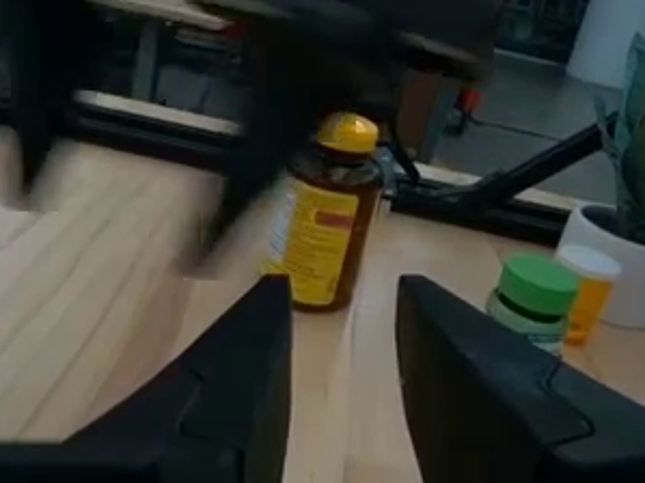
- Which is the far one, the point at [361, 205] or the point at [499, 238]? Answer in a sentence.
- It's the point at [499, 238].
- In this picture, how far from the camera is the point at [22, 425]? Answer in a sentence.
- It's roughly 0.348 m from the lens.
- What's the z-distance of the point at [426, 1] from the camera? Answer in a sentence.
- The point at [426, 1] sits about 0.166 m away.
